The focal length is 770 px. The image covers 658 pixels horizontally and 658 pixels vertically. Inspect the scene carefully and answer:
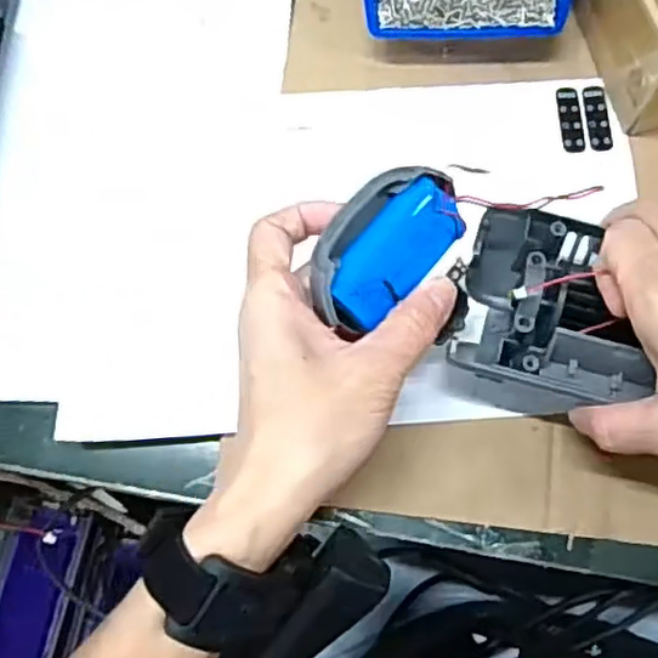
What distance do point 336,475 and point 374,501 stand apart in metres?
0.090

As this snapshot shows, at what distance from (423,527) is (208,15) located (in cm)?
30.7

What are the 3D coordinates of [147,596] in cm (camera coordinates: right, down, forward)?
(-6.6, 9.9, 29.6)

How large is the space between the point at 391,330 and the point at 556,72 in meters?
0.204

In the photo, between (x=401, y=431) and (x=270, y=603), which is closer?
(x=270, y=603)

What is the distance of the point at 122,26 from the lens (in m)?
0.446

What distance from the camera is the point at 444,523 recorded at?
14.70 inches

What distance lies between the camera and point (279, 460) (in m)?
0.292

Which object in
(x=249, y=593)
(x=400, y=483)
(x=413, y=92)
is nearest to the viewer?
(x=249, y=593)

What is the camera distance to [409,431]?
1.256 feet

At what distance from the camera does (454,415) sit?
37.8cm

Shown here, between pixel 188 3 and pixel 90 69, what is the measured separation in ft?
0.224

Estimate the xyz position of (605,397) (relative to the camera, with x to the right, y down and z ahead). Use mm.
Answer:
(119, 29, 320)

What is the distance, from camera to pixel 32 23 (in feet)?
1.468

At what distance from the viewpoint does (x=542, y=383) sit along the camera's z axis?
1.063 ft

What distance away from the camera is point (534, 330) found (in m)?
0.339

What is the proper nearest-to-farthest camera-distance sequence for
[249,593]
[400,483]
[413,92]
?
[249,593] < [400,483] < [413,92]

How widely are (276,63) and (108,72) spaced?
93mm

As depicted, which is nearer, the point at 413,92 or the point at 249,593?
the point at 249,593

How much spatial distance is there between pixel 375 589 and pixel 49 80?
31.9 cm

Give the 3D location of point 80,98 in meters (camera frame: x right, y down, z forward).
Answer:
(-0.133, -0.127, 0.433)

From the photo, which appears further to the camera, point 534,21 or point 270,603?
point 534,21

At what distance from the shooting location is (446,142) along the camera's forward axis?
1.370ft
